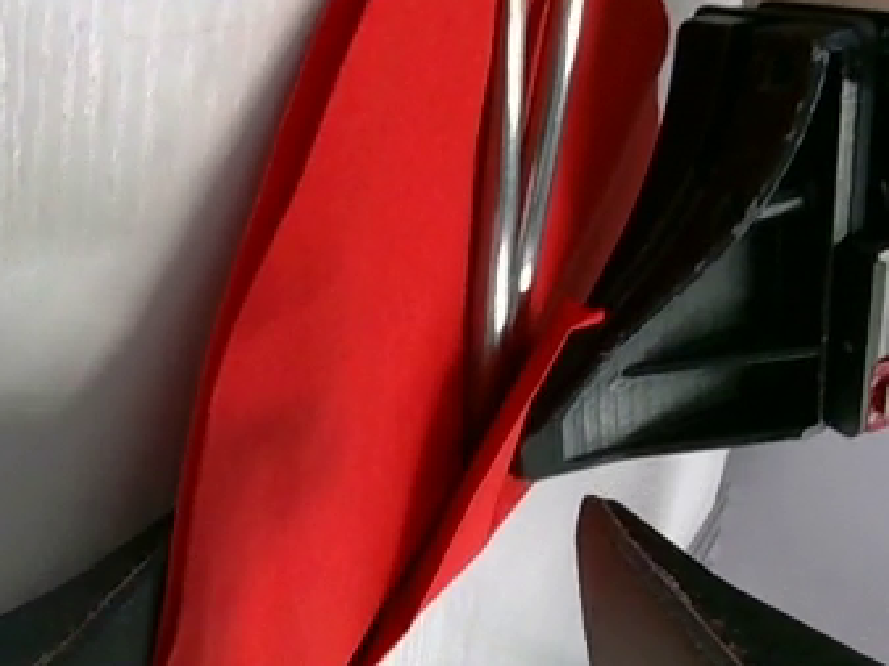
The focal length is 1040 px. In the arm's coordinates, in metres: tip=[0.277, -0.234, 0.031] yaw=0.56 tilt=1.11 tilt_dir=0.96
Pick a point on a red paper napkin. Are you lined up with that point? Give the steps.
Red paper napkin: pixel (337, 498)
Where the gripper would land if lowered straight down: (279, 484)
Error right in the image: about 0.017 m
Error up in the image: about -0.013 m
Image right, in the arm's axes = (cos(yaw), sin(yaw)) = (cos(0.56), sin(0.56)) = (0.847, 0.531)
Image up, in the arm's axes = (-sin(yaw), cos(yaw)) = (-0.531, 0.847)
Move = error right * image right + error up * image up = 0.017 * (0.847, 0.531) + (-0.013) * (-0.531, 0.847) = (0.021, -0.002) m
New position = tip + move = (0.277, -0.234) + (0.021, -0.002) = (0.298, -0.236) m
Distance to move = sqrt(0.021^2 + (-0.002)^2) = 0.021 m
Lined up (within 0.02 m)? 0.021 >= 0.02, so no
